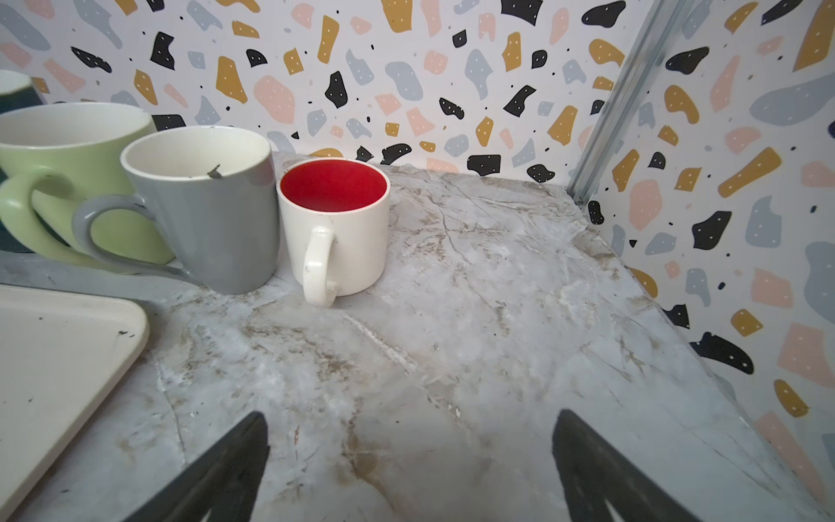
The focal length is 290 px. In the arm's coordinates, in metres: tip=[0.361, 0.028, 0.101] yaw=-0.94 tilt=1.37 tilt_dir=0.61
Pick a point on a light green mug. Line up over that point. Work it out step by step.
Light green mug: pixel (79, 133)
Going straight down, the gripper lands at: (388, 510)
Gap right in the image ~ -0.247 m
Gap up in the image ~ 0.187 m
Image right, in the arm's axes = (cos(yaw), sin(yaw)) = (cos(-0.94), sin(-0.94)) = (0.590, -0.808)
Image up, in the arm's axes = (-sin(yaw), cos(yaw)) = (0.808, 0.590)
Move = gap right * image right + gap up * image up = -0.247 * (0.590, -0.808) + 0.187 * (0.808, 0.590) = (0.005, 0.310) m
Goal = tip + move = (0.361, 0.028) + (0.005, 0.310) = (0.366, 0.338) m
Distance to move = sqrt(0.005**2 + 0.310**2) = 0.310 m
Lined up already (within 0.02 m)? 0.310 >= 0.02, so no
